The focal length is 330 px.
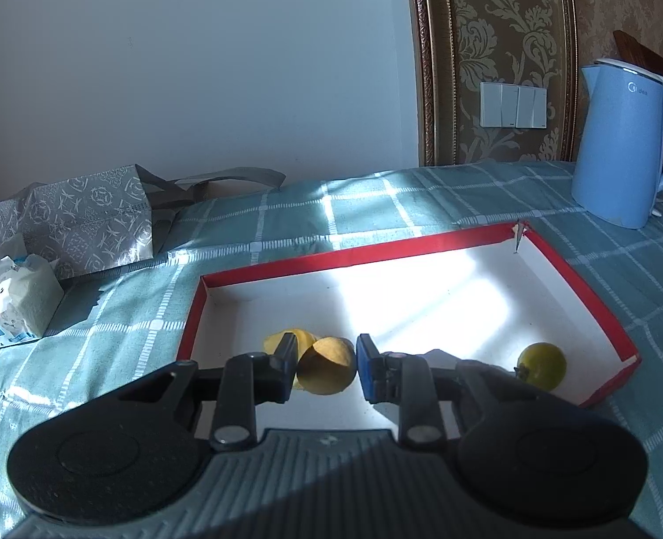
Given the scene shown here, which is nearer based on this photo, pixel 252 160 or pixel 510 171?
pixel 510 171

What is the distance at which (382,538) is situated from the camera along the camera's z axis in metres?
0.036

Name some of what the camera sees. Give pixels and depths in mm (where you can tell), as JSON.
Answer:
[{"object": "red tray", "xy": [338, 255], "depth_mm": 286}, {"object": "grey bag", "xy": [78, 218], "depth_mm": 324}, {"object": "yellow ridged fruit", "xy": [275, 340]}, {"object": "round yellow fruit", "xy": [327, 370], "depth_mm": 133}, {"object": "green tomato", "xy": [541, 364], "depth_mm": 168}]

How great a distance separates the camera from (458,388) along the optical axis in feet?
0.288

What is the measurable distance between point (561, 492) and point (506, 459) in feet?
0.047

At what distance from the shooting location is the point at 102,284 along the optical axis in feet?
1.092

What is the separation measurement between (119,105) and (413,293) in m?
0.646

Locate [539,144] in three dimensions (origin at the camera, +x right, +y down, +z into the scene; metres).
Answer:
(0.454, -0.268, 0.570)

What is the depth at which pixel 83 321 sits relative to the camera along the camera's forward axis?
0.284 metres

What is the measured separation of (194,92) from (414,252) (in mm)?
510

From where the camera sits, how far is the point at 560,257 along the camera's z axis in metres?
0.237

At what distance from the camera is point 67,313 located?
295mm

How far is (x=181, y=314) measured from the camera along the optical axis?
0.938 ft

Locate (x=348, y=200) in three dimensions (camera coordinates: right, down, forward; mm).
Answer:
(23, -92, 434)

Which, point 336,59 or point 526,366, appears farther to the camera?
point 336,59

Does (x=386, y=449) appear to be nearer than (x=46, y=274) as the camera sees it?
Yes

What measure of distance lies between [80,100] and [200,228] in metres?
0.461

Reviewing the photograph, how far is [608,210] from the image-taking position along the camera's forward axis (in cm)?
33.5
